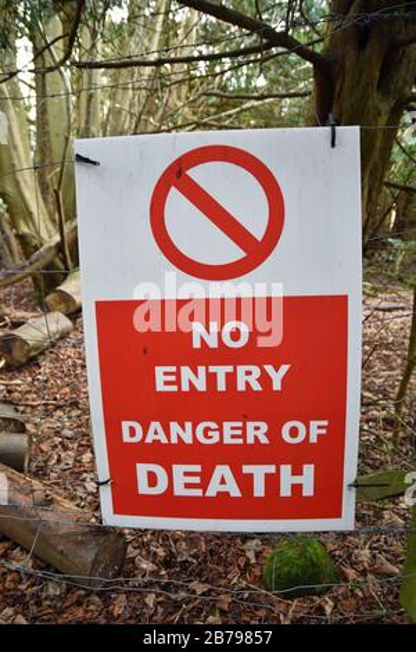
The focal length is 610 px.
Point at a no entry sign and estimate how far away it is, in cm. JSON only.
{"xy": [223, 328], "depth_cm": 102.6}
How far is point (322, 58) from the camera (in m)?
1.39
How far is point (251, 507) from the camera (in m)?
1.09
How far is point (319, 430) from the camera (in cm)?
105.3
